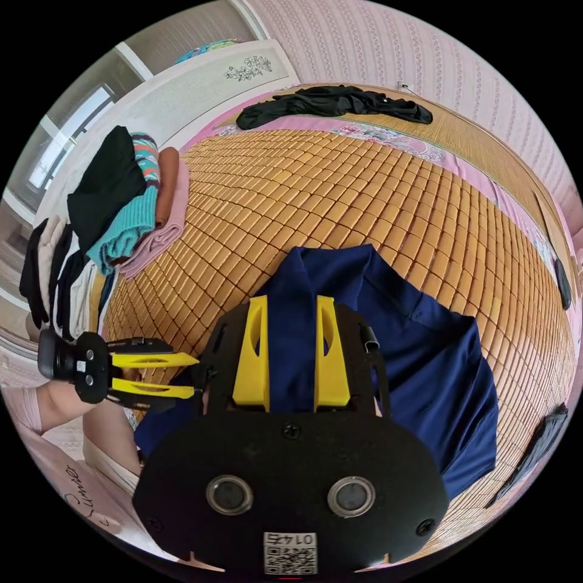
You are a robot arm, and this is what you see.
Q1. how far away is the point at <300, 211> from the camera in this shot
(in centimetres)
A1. 25.0

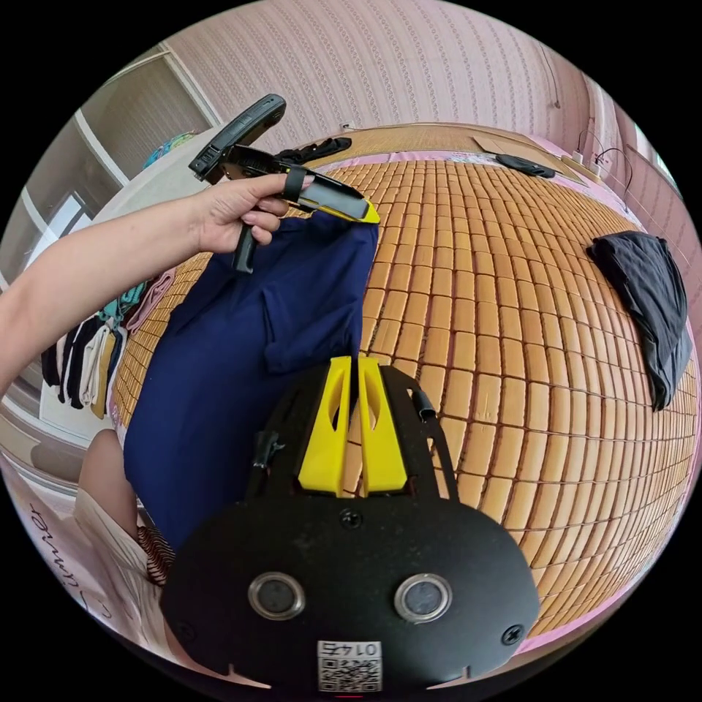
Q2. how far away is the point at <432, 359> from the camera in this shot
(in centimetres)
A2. 17.0

